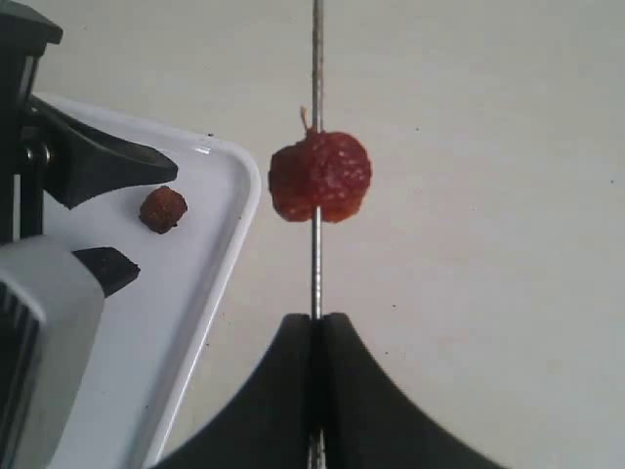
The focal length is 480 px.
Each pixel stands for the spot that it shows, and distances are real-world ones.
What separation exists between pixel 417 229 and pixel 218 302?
0.115m

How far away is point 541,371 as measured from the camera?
23.4 cm

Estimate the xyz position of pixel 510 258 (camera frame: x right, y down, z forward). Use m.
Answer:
(0.104, 0.022, 0.253)

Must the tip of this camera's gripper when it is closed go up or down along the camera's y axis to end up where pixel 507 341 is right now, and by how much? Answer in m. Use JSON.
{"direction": "down", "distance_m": 0.028}

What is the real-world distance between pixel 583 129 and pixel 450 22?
0.339 feet

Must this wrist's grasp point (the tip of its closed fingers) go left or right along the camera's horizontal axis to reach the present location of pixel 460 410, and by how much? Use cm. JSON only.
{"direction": "right", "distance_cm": 7.0}

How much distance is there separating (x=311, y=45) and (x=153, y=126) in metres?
0.113

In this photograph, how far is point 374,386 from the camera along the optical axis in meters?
0.084

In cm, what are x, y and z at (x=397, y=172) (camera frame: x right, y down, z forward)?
(5.0, -2.5, 27.7)

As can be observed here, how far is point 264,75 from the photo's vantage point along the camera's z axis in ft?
1.021

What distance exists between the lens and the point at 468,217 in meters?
0.263

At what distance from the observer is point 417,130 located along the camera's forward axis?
0.284 m

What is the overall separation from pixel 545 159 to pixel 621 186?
1.56 inches

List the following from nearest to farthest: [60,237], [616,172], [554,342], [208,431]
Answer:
[208,431], [554,342], [616,172], [60,237]

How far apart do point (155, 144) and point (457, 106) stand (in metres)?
0.185

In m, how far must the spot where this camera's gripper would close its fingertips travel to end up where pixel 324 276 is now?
0.143

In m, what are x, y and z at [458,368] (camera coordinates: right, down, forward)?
(0.073, 0.075, 0.239)

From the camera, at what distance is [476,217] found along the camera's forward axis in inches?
10.34

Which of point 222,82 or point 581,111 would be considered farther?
point 222,82

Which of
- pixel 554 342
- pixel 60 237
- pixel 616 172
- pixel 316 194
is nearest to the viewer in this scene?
pixel 316 194

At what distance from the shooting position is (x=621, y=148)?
0.265 meters

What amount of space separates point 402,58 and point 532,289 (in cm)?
15.7

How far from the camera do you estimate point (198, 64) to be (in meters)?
0.321

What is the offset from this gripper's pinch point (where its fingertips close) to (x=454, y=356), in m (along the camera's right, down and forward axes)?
(0.070, 0.036, 0.121)

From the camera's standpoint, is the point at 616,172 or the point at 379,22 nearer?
the point at 616,172

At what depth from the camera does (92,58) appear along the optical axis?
334 mm

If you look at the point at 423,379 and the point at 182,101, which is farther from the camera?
the point at 182,101
